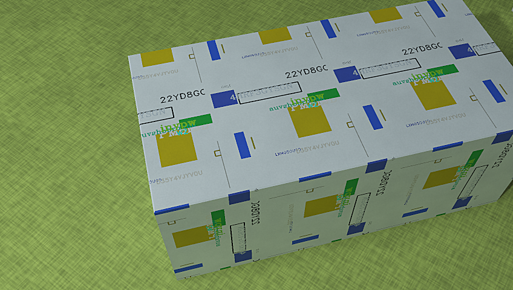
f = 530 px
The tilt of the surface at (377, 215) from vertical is 0 degrees.
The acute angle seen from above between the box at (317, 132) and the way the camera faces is 76 degrees.
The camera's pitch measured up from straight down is 36 degrees.
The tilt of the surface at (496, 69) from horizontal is 0 degrees.
